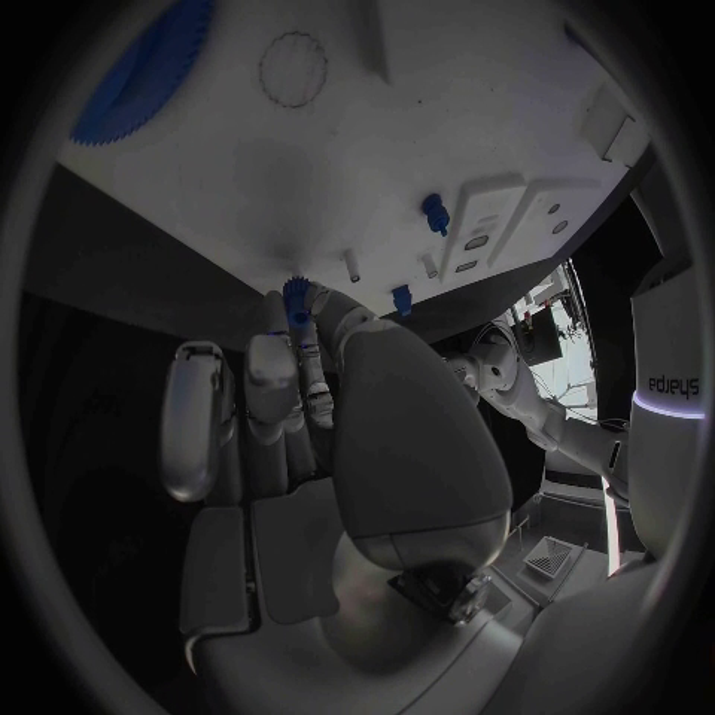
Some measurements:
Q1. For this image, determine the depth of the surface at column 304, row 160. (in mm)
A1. Depth: 71 mm.

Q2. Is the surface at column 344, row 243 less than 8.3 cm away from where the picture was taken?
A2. no

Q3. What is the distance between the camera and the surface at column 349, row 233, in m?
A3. The camera is 0.123 m from the surface at column 349, row 233.

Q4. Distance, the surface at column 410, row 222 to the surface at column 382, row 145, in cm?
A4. Around 6.0 cm.

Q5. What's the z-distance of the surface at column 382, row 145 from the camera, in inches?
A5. Approximately 2.9 in.

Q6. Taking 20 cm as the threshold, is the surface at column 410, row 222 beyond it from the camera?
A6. no

